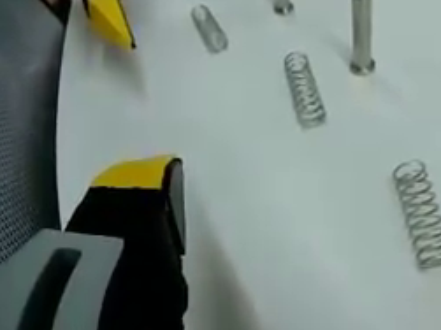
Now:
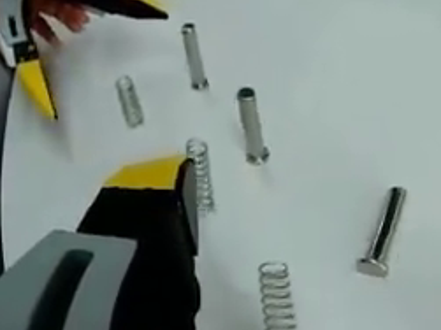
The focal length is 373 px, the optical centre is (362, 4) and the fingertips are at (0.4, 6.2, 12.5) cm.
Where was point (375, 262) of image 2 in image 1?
out of view
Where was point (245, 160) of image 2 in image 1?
[349, 71]
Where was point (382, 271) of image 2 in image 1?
out of view
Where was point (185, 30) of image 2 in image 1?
out of view
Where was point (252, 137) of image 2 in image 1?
[361, 43]
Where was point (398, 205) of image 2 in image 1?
out of view
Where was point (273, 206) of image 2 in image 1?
[390, 110]
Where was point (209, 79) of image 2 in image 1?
[294, 4]
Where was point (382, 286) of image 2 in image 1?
out of view
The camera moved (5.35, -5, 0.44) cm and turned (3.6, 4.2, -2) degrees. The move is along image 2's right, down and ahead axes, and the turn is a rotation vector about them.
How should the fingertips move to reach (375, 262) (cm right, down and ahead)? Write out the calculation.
Match in image 1: out of view, so can't triangulate
Depth ≈ 16.6 cm
Right of the camera ≈ 0.7 cm
Down from the camera ≈ 14.0 cm
Offset = (right, down, depth) - fingertips = (0.7, 14.0, 16.6) - (0.4, 6.2, 12.5) = (0.3, 7.8, 4.1) cm
Between the fingers? no
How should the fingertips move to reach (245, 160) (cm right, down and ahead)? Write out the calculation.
Match in image 1: (349, 71)
Lens distortion: too large to triangulate
Depth ≈ 23.3 cm
Right of the camera ≈ -8.1 cm
Down from the camera ≈ 10.9 cm
Offset = (right, down, depth) - fingertips = (-8.1, 10.9, 23.3) - (0.4, 6.2, 12.5) = (-8.5, 4.7, 10.8) cm
Between the fingers? no
